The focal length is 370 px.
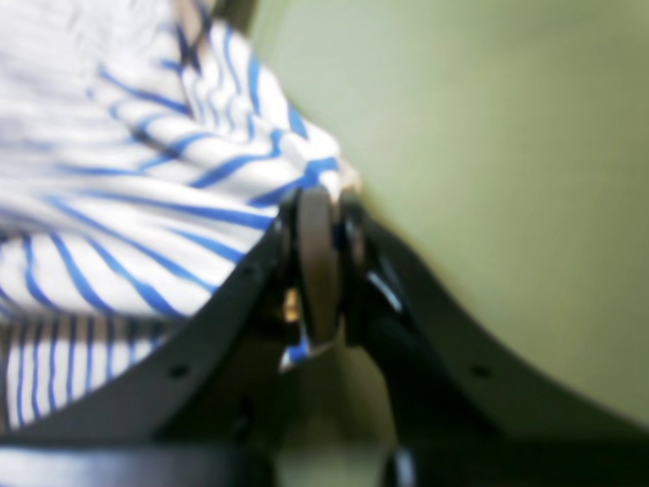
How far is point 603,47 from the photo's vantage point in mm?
127

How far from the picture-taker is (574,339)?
111 mm

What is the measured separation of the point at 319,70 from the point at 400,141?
62mm

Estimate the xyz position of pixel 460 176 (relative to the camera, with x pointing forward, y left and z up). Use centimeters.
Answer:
(13.9, -5.1, 2.5)

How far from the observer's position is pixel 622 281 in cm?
10.9

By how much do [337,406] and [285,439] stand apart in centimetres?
2.6

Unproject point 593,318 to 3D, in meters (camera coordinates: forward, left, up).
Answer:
(0.110, -0.082, -0.023)

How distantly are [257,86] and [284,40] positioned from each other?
49 millimetres

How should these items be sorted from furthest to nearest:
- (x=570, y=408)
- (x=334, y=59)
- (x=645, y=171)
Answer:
(x=334, y=59) → (x=645, y=171) → (x=570, y=408)

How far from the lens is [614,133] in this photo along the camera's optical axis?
11.9cm

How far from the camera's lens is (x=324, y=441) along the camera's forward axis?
0.451ft

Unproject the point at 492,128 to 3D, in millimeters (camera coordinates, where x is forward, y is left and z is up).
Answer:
(138, -63, 43)

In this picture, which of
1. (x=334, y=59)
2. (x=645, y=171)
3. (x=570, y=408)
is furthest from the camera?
(x=334, y=59)

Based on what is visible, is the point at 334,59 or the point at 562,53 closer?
the point at 562,53

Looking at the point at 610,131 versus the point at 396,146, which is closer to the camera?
the point at 610,131

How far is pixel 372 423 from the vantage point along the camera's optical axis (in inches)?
5.19

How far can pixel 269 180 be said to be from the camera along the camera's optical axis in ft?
0.47

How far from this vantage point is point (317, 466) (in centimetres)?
13.7

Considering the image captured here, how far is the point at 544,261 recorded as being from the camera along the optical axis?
4.72 inches

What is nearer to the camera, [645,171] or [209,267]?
[645,171]

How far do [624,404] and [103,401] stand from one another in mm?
129

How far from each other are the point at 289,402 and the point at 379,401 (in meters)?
0.04

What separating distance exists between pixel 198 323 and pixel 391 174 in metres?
0.10
